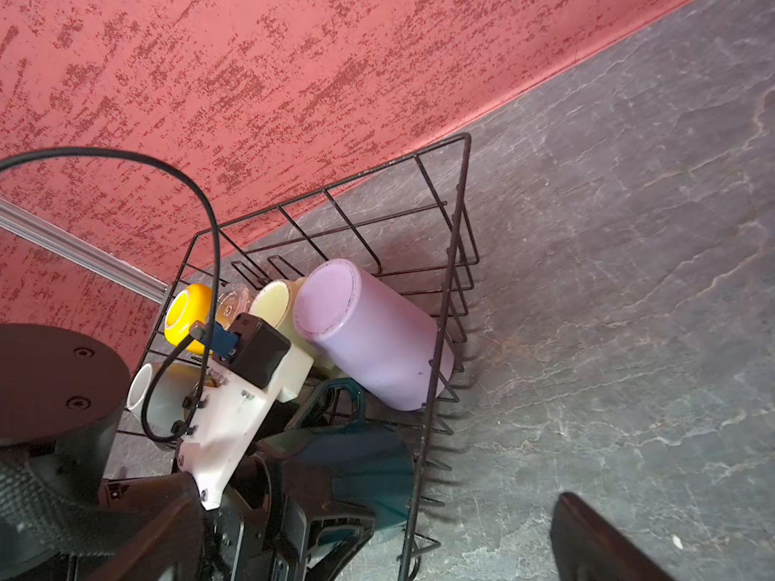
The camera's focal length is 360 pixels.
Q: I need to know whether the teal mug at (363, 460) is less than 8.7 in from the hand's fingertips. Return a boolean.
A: true
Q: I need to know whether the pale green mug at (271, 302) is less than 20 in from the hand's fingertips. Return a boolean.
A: true
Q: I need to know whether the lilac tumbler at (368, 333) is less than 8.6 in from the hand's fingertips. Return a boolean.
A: true
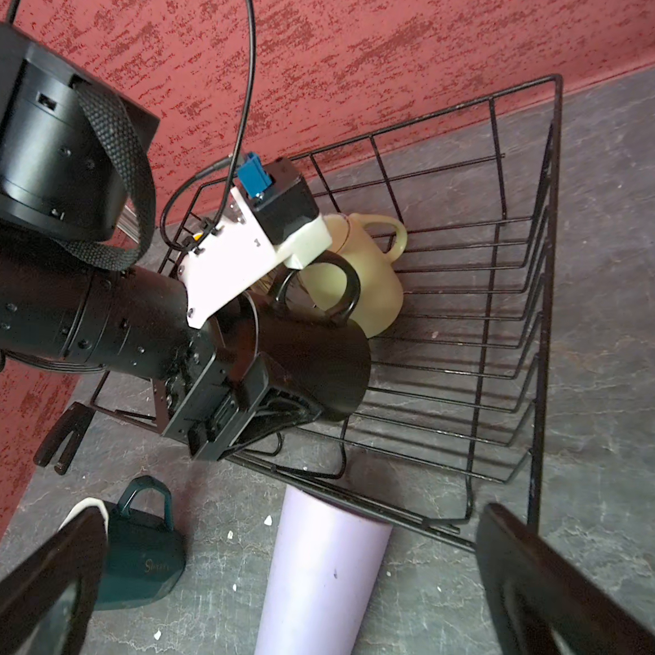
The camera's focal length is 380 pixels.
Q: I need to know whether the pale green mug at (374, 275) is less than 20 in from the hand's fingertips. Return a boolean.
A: true
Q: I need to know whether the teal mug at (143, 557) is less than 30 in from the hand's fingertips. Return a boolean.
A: true
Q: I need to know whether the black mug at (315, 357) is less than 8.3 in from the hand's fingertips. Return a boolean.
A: true
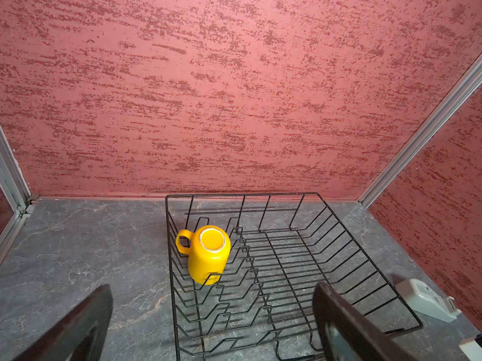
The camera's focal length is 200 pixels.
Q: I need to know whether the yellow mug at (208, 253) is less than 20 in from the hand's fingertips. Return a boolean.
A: true
